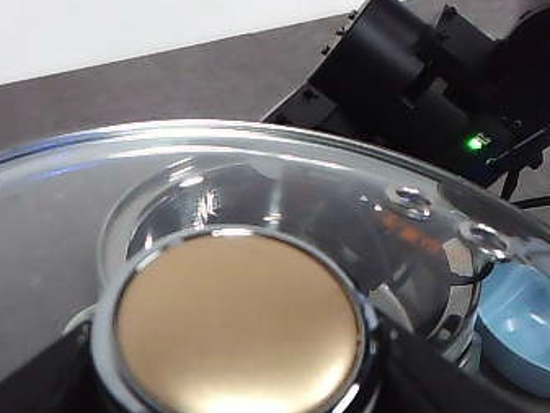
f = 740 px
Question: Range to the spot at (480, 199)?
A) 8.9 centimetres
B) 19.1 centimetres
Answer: B

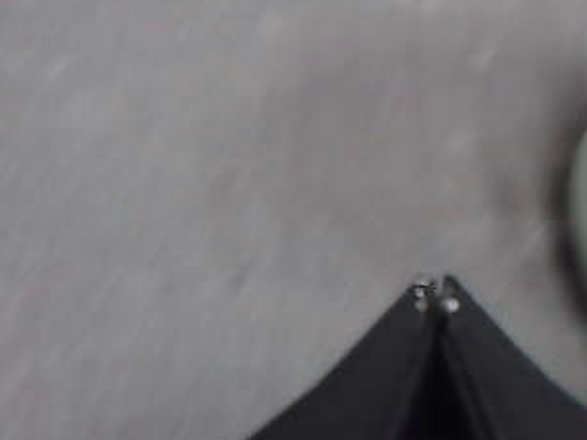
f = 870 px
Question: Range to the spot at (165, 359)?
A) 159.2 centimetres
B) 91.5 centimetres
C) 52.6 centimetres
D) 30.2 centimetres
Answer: D

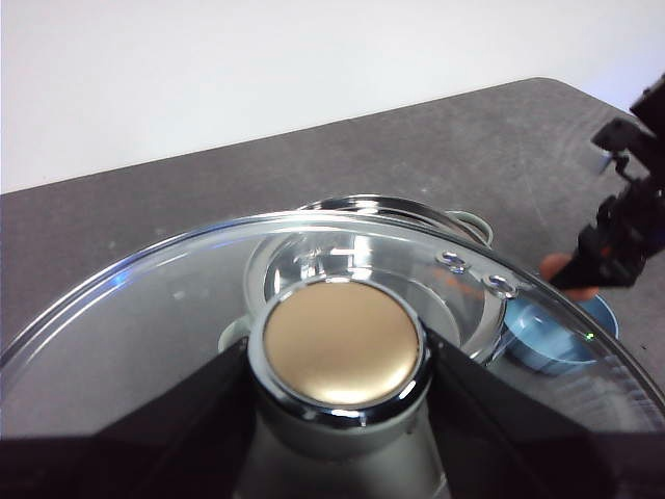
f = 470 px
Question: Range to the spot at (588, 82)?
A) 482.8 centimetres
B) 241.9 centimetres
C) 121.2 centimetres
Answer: C

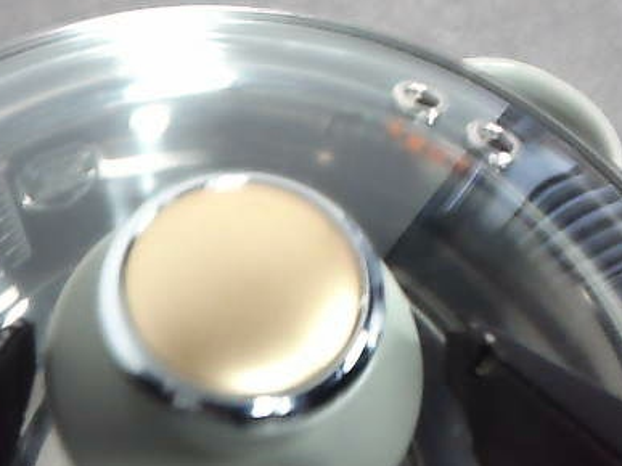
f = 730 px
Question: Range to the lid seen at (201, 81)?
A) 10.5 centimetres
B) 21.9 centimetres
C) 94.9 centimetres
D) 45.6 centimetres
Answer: B

